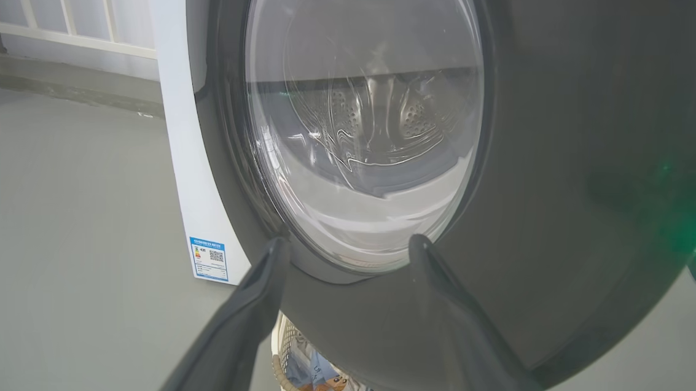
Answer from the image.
the point at [93, 285] distance to camera:
59.1 cm
the point at [53, 318] distance from the point at [685, 369]:
129.9 cm
range to the point at [132, 383]:
46.7 cm
nearest pick (the point at [51, 173], the point at [685, 369]):
the point at [685, 369]
the point at [51, 173] to the point at [132, 383] straight line:
72.8 cm
distance from camera to the point at [53, 318]:
52.4 cm
